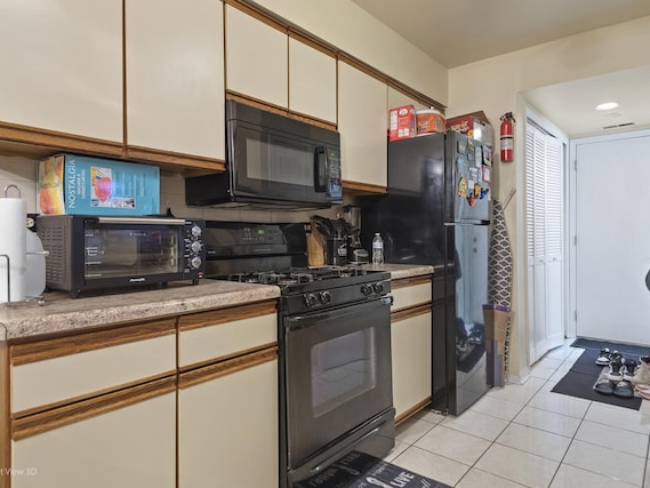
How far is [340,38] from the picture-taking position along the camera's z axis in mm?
2461

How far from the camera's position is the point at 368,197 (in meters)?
3.02

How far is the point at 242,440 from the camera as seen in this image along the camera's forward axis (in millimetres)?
1539

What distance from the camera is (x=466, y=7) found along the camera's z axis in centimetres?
256

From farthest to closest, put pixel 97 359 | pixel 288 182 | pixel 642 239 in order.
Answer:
pixel 642 239, pixel 288 182, pixel 97 359

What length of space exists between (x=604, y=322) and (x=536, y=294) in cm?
133

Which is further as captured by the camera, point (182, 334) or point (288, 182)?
point (288, 182)

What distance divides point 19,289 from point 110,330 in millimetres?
296

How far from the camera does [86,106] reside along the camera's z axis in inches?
57.5

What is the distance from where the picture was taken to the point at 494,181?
3274mm

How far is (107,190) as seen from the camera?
160 cm

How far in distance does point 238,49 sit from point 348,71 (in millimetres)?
857

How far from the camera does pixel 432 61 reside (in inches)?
131

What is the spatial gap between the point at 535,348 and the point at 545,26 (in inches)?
98.4

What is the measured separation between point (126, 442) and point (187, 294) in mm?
470

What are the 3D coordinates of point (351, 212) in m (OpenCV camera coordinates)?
(0.19, -0.23, 3.02)

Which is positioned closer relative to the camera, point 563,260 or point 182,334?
point 182,334

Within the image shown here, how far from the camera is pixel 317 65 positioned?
2375mm

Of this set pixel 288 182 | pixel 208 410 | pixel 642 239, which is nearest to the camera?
pixel 208 410

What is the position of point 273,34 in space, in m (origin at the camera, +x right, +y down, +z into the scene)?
(-0.26, -1.04, 2.12)

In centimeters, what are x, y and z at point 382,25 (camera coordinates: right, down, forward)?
(37, -142, 277)

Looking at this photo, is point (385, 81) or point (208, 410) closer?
point (208, 410)

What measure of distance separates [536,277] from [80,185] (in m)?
3.51
